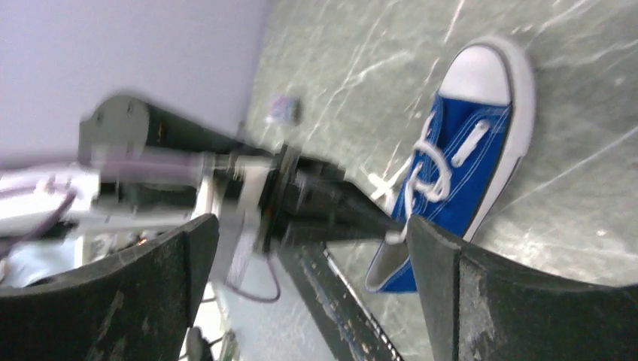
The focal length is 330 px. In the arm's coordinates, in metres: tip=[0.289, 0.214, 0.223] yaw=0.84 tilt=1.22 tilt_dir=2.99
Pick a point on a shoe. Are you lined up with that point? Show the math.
Shoe: pixel (469, 161)
Where the gripper would land if lowered vertically: (537, 205)
Gap right in the image ≈ -0.034 m
Gap up in the image ≈ 0.038 m
Image right, in the arm's axes = (cos(yaw), sin(yaw)) = (cos(0.84), sin(0.84)) = (0.667, 0.745)
Image up, in the arm's axes = (-sin(yaw), cos(yaw)) = (-0.745, 0.667)
Move = gap right × image right + gap up × image up = -0.034 × (0.667, 0.745) + 0.038 × (-0.745, 0.667) = (-0.051, 0.000) m
Goal = tip + move = (0.289, 0.214) + (-0.051, 0.000) = (0.238, 0.214) m
Length of the move = √((-0.051)² + 0.000²) = 0.051 m
Lined up (within 0.02 m)? 0.051 ≥ 0.02, so no
